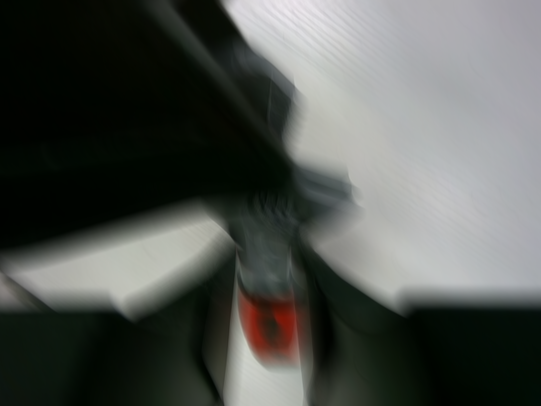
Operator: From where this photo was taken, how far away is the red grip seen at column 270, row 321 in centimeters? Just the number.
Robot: 16.1
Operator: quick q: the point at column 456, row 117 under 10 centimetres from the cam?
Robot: no
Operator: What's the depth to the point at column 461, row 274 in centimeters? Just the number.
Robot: 23.6
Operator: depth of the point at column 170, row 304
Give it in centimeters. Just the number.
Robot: 7.7
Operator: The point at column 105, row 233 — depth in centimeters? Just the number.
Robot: 7.7
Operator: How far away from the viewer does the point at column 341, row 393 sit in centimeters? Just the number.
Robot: 6.2
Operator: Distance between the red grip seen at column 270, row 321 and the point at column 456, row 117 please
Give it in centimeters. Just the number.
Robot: 17.6
